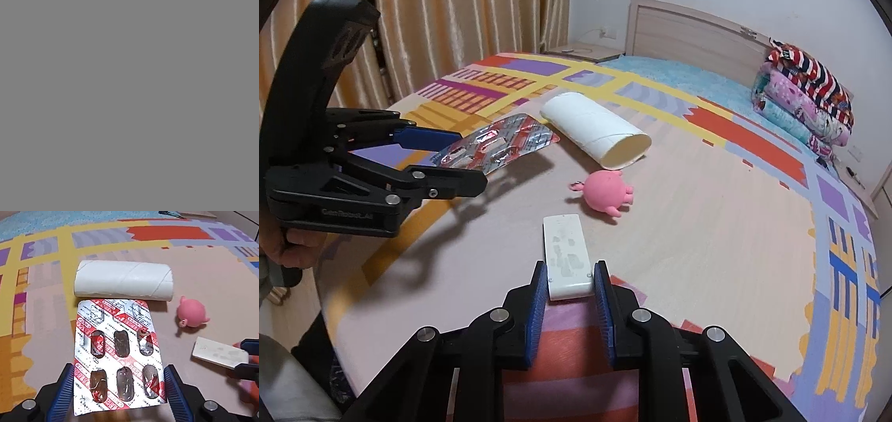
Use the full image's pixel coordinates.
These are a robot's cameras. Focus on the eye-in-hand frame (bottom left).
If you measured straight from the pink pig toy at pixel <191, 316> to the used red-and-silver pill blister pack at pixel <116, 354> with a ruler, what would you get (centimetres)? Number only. 8.8
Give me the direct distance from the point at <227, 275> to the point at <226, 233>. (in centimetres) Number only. 20.5
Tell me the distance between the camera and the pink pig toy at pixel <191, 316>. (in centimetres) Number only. 17.2
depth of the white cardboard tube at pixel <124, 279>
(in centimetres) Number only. 17.7
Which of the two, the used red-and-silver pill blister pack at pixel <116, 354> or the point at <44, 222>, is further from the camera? point at <44, 222>
